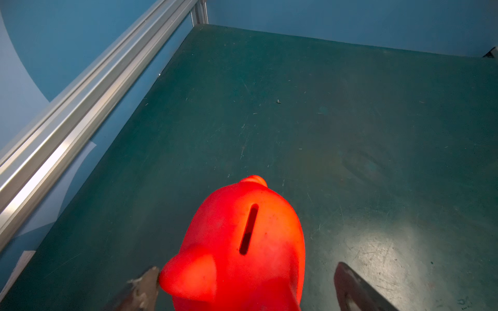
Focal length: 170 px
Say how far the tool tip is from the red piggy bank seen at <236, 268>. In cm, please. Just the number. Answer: 1
